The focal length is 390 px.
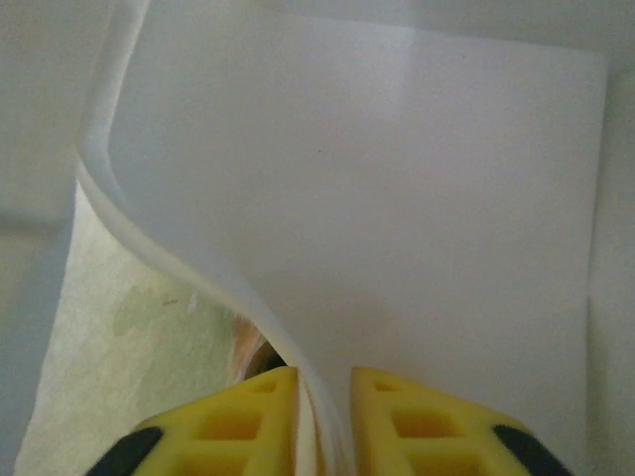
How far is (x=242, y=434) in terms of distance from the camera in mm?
72

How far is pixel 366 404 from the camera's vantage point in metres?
0.071

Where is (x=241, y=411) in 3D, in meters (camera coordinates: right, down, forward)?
(-0.014, 0.031, 0.071)

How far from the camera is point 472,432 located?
2.40 inches

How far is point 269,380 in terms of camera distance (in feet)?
0.269

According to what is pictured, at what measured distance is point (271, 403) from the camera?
0.072 m

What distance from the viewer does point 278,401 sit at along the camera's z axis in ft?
0.238

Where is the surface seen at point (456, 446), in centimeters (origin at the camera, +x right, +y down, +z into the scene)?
(2.1, 3.1, 5.8)

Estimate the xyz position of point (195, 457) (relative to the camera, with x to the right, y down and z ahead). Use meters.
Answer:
(-0.019, 0.033, 0.058)

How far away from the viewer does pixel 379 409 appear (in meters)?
0.069

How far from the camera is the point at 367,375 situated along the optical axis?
0.272ft

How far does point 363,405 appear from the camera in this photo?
7.2 centimetres
